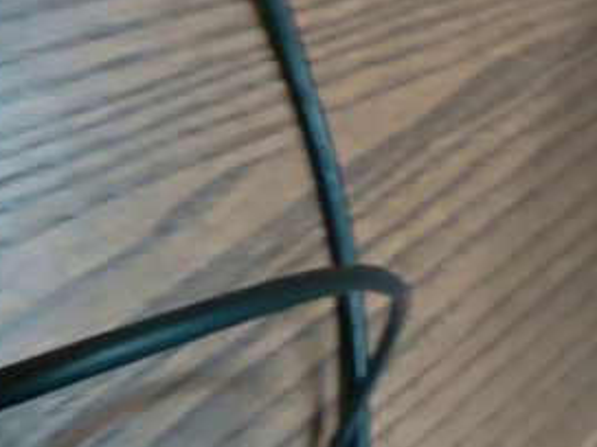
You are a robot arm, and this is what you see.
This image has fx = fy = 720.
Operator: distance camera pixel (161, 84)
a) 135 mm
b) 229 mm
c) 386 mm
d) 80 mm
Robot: a)
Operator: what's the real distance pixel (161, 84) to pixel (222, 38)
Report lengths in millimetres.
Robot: 16 mm
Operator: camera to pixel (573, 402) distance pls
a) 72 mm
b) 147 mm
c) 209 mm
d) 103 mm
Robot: c)
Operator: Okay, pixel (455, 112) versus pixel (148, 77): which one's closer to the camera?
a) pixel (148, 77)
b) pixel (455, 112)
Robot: a)
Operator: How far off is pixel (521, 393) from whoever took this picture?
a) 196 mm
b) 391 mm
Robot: a)
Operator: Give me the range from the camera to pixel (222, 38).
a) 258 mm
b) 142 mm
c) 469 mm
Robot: b)
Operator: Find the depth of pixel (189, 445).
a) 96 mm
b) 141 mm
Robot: b)
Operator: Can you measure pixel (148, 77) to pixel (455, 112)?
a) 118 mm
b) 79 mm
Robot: b)
